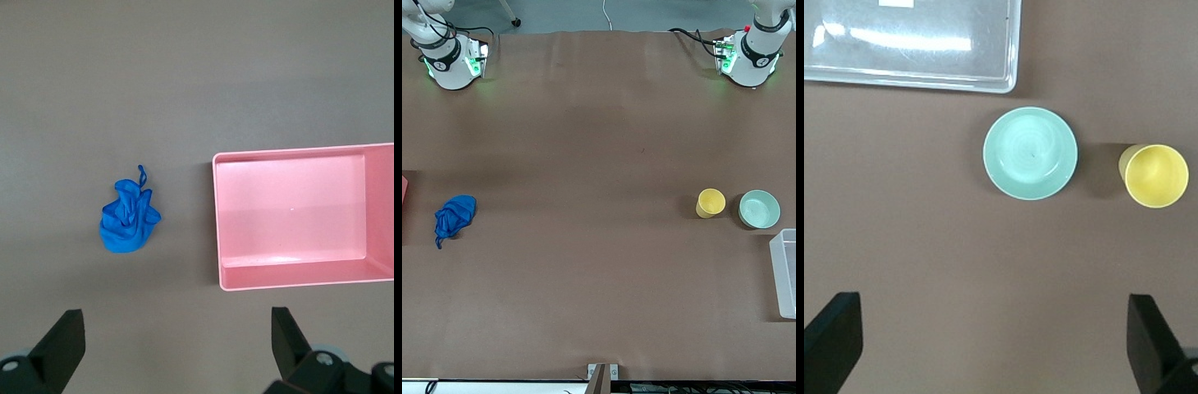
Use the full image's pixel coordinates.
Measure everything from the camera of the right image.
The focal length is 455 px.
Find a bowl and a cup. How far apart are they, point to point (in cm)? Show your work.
Bowl: at (1031, 153), depth ≈ 62.0 cm
Cup: at (1154, 174), depth ≈ 58.8 cm
Difference across the image ≈ 16.1 cm
Depth difference = 62.0 − 58.8 = 3.2 cm
Total distance = √(difference across the image² + depth difference²) = √(16.1² + 3.2²) = 16.4 cm
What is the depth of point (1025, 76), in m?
0.604
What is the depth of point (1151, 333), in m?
0.123
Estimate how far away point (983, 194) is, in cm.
62.7
